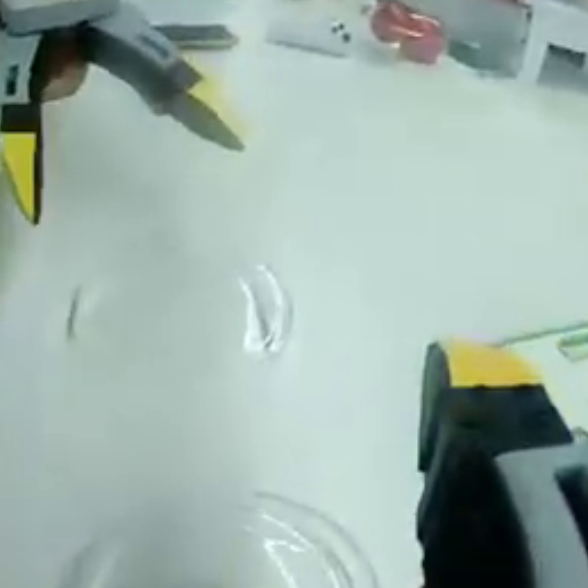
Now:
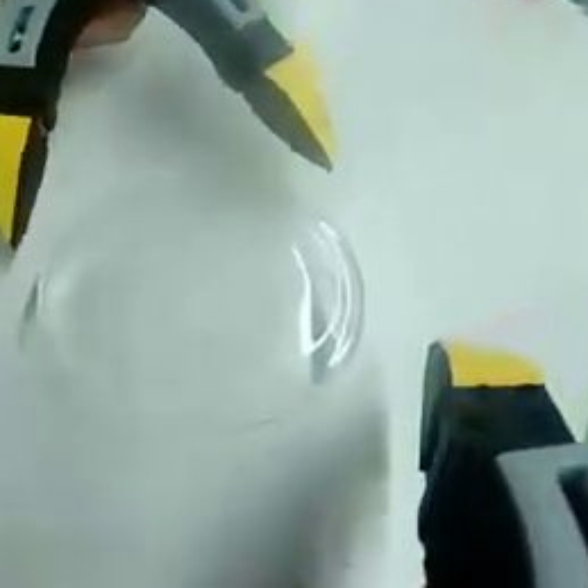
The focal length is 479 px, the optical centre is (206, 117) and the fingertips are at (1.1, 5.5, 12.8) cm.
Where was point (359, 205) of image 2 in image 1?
[280, 241]
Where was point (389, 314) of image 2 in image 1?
[307, 325]
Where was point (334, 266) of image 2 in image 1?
[268, 289]
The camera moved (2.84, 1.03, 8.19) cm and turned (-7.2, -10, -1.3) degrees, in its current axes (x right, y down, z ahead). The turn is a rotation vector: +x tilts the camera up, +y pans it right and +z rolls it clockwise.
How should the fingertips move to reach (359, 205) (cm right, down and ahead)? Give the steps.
Same point in image 1: (280, 241)
Lens distortion: too large to triangulate
Depth by eye ≈ 19.6 cm
Right of the camera ≈ 6.6 cm
Down from the camera ≈ 3.8 cm
Offset = (right, down, depth) − fingertips = (6.6, 3.8, 19.6) − (1.1, 5.5, 12.8) = (5.5, -1.7, 6.8) cm
Would closing now pinch that exact spot? no
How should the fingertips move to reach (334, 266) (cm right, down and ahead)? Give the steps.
Same point in image 1: (268, 289)
Lens distortion: too large to triangulate
Depth by eye ≈ 16.8 cm
Right of the camera ≈ 4.8 cm
Down from the camera ≈ 5.6 cm
Offset = (right, down, depth) − fingertips = (4.8, 5.6, 16.8) − (1.1, 5.5, 12.8) = (3.7, 0.1, 4.0) cm
Would closing now pinch that exact spot? no
